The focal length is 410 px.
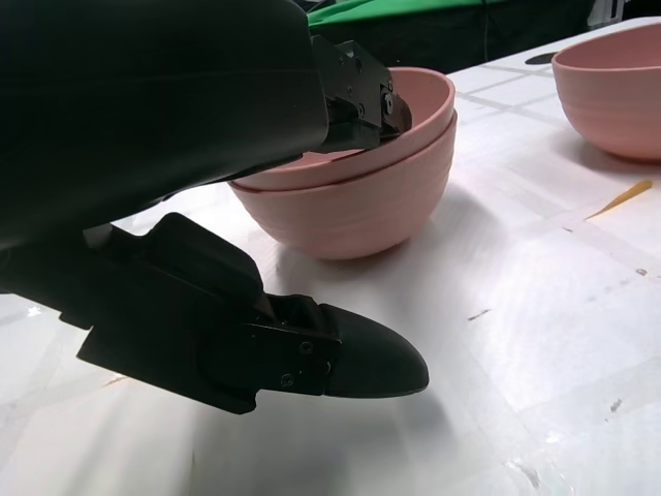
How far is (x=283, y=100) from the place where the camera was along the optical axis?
0.074m

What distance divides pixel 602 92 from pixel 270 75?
206 mm

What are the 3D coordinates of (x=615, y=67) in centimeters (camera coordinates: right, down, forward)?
(18.2, -11.8, 26.4)

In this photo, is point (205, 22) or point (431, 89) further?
point (431, 89)

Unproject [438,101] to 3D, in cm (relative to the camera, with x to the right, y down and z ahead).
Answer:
(5.3, -7.6, 21.1)

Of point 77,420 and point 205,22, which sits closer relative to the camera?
point 205,22

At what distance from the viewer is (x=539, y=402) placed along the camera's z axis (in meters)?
0.126

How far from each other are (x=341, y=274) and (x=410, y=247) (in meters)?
0.040

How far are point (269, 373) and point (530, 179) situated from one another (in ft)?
0.715

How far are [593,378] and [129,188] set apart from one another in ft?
0.458

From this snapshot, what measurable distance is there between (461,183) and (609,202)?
87mm

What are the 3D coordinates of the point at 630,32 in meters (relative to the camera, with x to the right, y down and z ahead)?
(0.188, -0.138, 0.259)

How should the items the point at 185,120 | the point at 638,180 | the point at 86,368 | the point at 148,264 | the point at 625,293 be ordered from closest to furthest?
1. the point at 185,120
2. the point at 148,264
3. the point at 625,293
4. the point at 86,368
5. the point at 638,180

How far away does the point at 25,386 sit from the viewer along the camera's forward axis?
0.638ft

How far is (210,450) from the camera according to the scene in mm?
140

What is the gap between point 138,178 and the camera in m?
0.060

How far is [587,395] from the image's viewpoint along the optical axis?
0.406 ft

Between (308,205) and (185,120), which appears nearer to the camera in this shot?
(185,120)

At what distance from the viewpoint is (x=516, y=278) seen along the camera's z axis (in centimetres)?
17.7

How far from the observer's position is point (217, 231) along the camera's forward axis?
300mm

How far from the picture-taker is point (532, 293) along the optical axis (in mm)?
167

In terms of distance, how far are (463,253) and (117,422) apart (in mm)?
169

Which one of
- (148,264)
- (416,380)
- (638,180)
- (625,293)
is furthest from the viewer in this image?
(638,180)
